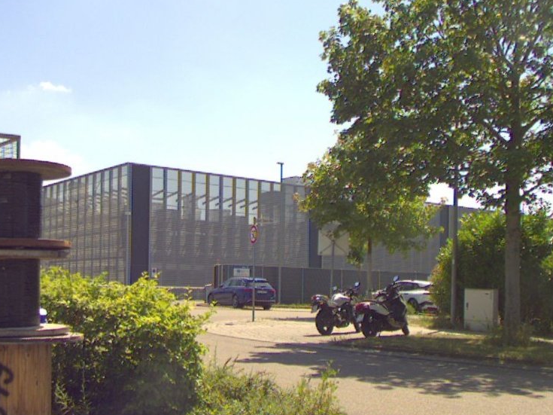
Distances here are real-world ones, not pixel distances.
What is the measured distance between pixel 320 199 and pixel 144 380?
21380 millimetres

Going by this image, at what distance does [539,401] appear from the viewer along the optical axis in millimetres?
9806

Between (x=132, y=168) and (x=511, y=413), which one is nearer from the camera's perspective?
(x=511, y=413)

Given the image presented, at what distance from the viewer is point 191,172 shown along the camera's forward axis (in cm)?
5359

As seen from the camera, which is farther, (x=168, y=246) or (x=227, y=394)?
(x=168, y=246)

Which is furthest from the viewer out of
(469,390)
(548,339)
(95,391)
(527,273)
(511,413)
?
(527,273)

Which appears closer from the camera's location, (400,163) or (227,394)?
(227,394)

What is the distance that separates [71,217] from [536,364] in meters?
47.3

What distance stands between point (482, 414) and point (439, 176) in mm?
8412

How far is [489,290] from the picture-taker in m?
20.9

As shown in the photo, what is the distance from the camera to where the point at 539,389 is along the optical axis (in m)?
10.9

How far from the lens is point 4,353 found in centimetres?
569

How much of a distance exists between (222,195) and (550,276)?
36.7m

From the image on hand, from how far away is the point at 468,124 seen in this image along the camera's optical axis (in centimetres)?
1869

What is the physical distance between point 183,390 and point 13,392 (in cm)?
144

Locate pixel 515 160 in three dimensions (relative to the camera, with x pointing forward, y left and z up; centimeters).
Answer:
(1523, -442, 80)

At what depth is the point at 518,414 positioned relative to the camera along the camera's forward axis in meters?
8.76

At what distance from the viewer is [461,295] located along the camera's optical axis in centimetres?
2199

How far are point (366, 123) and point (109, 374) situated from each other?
11.4m

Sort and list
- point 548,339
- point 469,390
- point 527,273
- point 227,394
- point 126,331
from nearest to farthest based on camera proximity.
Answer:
point 126,331 < point 227,394 < point 469,390 < point 548,339 < point 527,273

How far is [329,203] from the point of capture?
27.2 meters

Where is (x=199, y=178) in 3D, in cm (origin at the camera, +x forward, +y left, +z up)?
(5396, 560, 196)

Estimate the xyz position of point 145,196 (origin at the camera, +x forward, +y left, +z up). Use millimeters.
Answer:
(50911, 9026, 736)
